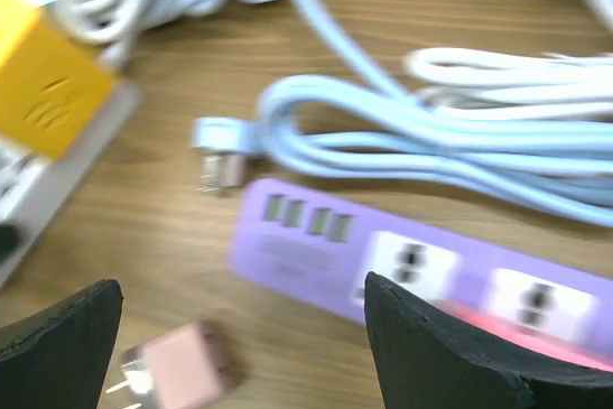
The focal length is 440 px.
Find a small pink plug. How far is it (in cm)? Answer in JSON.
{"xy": [176, 373], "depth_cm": 21.1}
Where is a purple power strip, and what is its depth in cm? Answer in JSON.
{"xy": [399, 261], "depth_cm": 18.5}
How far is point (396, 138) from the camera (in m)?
0.199
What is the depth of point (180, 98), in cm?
26.2
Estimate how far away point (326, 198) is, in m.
0.195
